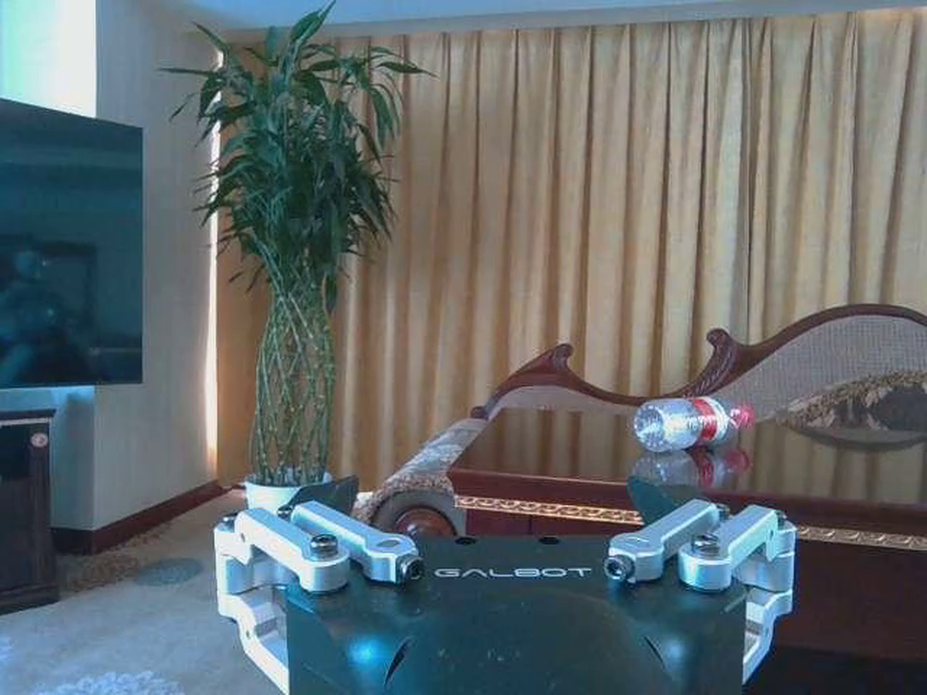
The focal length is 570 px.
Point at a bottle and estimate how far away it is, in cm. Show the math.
Position in the image: (688, 423)
Opposite edges: (690, 399), (695, 446)
Size in the image = √((695 − 690)² + (446 − 399)²) = 47 px
True size ≈ 6.1 cm
Distance = focal length × true size / size in the image = 570 × 6.1 / 47 = 74.0 cm
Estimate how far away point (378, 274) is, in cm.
282.5
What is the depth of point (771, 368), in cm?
202.2
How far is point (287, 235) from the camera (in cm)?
209.4
